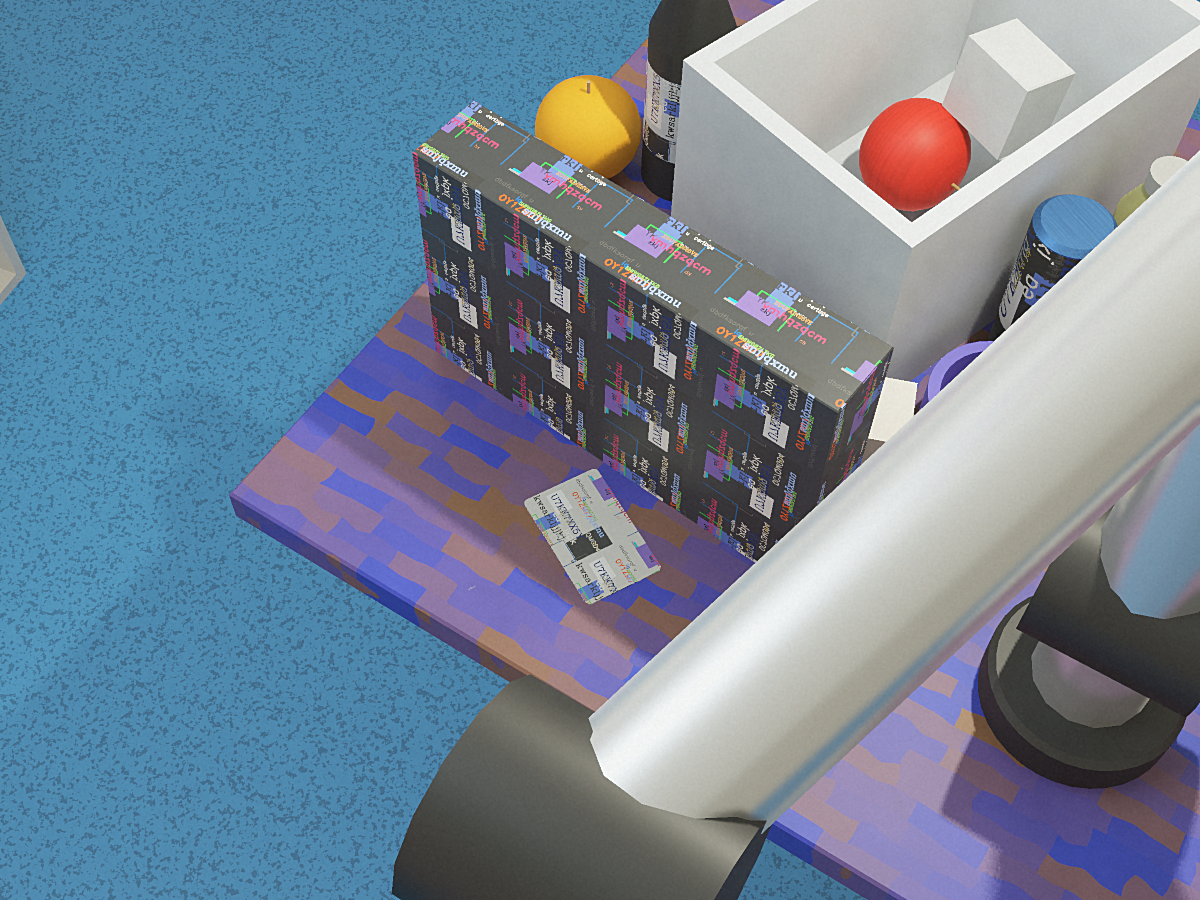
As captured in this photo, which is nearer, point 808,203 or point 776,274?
point 808,203

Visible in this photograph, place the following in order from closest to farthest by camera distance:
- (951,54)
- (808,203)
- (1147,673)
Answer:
(1147,673) → (808,203) → (951,54)

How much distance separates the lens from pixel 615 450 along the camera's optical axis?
1003 millimetres

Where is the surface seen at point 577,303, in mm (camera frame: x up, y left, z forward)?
(85, 13, 908)

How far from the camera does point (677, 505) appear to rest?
1000mm

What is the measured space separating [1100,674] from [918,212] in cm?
42.5

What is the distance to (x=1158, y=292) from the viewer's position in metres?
0.508

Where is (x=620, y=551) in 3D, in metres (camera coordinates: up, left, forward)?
(-0.064, -0.013, 0.988)

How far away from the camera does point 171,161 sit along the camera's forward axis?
237.4cm

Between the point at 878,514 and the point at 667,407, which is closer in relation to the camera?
the point at 878,514

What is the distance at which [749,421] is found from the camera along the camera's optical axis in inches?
34.48

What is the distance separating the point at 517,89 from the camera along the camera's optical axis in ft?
8.105

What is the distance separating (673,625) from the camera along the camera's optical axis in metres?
0.961

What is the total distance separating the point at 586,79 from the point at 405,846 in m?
0.732

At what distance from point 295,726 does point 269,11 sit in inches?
49.78

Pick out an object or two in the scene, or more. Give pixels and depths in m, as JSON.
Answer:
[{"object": "card", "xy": [592, 536], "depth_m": 0.994}]

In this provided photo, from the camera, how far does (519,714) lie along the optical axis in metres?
0.518

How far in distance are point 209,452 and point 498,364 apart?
1156 mm
